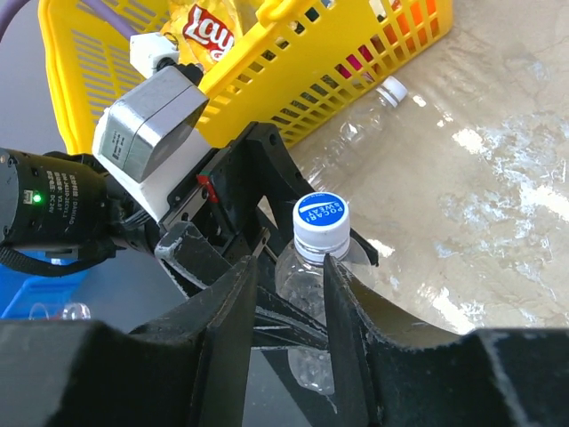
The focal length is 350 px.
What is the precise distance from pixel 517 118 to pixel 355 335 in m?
0.393

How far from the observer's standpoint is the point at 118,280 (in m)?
0.741

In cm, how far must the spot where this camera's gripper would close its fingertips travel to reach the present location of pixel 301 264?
5.8

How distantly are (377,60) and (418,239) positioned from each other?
21.2cm

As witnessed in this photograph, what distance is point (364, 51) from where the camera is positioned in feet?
1.202

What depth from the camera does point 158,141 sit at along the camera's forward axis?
14.4 cm

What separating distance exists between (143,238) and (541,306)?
14.82 inches

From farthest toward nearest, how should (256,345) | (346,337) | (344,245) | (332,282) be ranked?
(256,345) → (344,245) → (332,282) → (346,337)

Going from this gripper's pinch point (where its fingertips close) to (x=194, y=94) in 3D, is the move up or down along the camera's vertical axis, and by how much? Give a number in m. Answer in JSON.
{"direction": "up", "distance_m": 0.075}

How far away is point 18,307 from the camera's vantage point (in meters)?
0.744

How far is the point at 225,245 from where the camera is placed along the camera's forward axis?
8.86 inches

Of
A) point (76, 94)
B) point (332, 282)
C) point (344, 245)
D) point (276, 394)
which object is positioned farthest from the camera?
point (276, 394)

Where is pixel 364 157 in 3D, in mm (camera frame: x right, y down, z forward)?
(95, -80, 459)

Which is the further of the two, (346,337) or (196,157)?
(196,157)

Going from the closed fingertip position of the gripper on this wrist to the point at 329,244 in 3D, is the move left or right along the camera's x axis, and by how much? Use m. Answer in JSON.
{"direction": "right", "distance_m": 0.021}

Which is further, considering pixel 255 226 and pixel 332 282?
pixel 255 226

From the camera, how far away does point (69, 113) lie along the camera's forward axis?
419 mm

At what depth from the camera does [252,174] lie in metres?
0.234

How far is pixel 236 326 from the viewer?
0.096m

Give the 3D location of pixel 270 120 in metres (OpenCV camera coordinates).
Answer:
(-0.025, -0.116, 0.414)

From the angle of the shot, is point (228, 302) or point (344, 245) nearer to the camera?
point (228, 302)

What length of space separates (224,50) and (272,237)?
0.719ft

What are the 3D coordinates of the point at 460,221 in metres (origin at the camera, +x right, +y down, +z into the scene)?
(0.191, 0.003, 0.393)

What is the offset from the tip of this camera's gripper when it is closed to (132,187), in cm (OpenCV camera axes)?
(-7.8, -3.4, 2.4)

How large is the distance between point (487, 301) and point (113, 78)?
1.852 feet

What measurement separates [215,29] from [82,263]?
26.6 cm

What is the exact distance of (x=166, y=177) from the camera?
0.618ft
